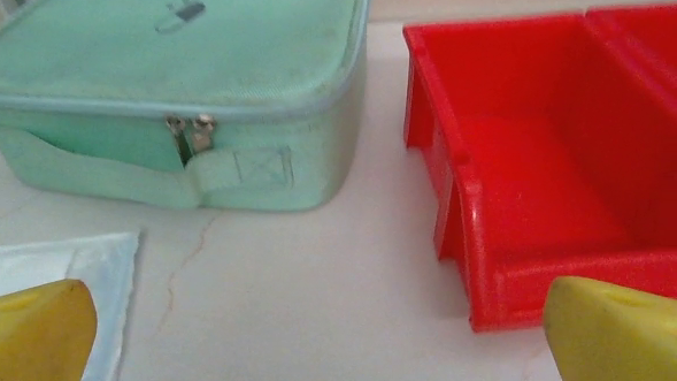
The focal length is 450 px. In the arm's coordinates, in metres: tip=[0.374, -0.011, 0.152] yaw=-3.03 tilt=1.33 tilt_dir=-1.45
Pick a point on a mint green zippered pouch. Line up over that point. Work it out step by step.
Mint green zippered pouch: pixel (171, 77)
Where the gripper would land: below the picture
Error right in the picture ~ -0.083 m
Error up in the picture ~ 0.170 m
Picture right, in the arm's axes = (cos(yaw), sin(yaw)) = (cos(-3.03), sin(-3.03)) = (-0.994, -0.111)
Picture up, in the arm's axes = (-sin(yaw), cos(yaw)) = (0.111, -0.994)
Move = error right * picture right + error up * picture up = -0.083 * (-0.994, -0.111) + 0.170 * (0.111, -0.994) = (0.101, -0.160) m
New position = tip + move = (0.374, -0.011) + (0.101, -0.160) = (0.475, -0.171) m
Distance to move = sqrt(0.101**2 + (-0.160)**2) = 0.189 m
Lined up to begin with (within 0.02 m)? 0.189 >= 0.02, so no
